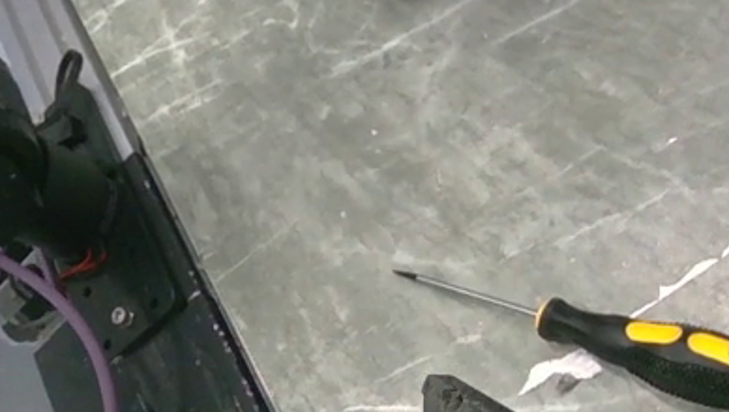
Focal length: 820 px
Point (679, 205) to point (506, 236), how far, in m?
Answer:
0.067 m.
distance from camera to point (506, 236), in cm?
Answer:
37.5 cm.
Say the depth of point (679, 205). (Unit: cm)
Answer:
34.7 cm.
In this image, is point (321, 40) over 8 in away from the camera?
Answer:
Yep.
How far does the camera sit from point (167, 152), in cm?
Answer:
49.2 cm.
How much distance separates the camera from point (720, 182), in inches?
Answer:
13.5 in.
